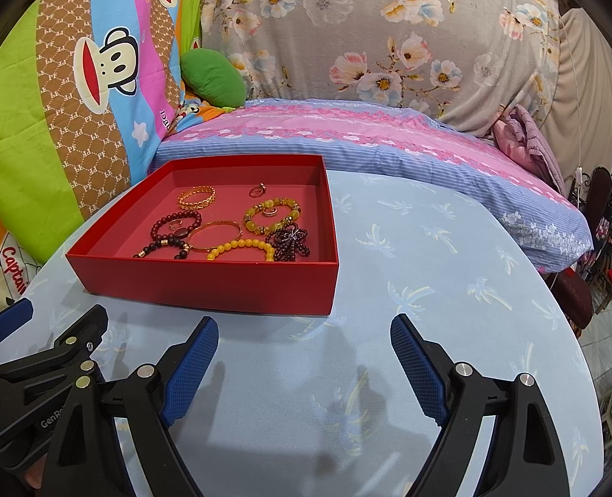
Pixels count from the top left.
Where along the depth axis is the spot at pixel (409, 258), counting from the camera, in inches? 9.2 in or so.
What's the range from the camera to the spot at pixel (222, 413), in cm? That's 11.7 cm.
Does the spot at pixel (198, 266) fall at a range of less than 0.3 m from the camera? Yes.
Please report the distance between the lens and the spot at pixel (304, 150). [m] The depth is 0.454 m.
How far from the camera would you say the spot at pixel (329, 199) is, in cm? The camera is 22.0 cm from the spot at pixel (329, 199).
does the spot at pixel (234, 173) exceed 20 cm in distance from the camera Yes.
